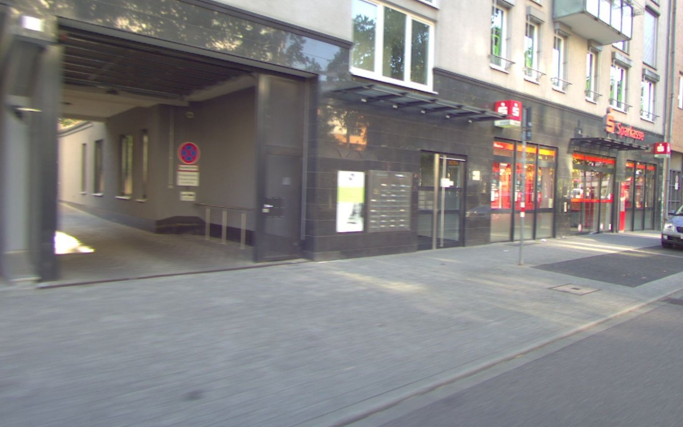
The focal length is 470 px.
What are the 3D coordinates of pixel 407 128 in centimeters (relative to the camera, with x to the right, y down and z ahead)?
(151, -185, 1068)

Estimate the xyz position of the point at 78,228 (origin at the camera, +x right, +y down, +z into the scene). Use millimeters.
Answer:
(-7617, 400, 14157)

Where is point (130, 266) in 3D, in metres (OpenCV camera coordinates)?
(-3.49, 0.83, 8.09)

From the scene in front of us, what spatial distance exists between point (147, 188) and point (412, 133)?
317 inches

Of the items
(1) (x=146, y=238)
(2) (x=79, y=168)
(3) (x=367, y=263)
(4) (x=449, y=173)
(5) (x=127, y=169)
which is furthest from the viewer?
(2) (x=79, y=168)

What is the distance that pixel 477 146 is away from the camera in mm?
12426

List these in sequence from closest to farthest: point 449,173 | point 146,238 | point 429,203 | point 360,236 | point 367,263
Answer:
point 367,263
point 360,236
point 429,203
point 146,238
point 449,173

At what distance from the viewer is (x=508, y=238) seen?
13.8m

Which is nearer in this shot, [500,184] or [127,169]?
[500,184]

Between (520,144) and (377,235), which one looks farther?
(520,144)

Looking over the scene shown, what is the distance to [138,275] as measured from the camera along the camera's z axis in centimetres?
741

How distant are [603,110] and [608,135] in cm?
186

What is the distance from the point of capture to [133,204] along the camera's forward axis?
49.9 feet

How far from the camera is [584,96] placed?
1606cm

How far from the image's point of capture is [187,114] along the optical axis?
1366 cm

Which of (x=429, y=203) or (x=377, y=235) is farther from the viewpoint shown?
(x=429, y=203)

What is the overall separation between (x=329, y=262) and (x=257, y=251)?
137 cm

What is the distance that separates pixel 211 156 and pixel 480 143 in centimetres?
726

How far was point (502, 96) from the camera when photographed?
42.6 ft

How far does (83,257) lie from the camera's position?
29.5 feet

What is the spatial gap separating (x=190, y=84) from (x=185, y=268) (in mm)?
4879

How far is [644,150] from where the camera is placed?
20.0 metres

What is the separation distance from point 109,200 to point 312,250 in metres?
11.3
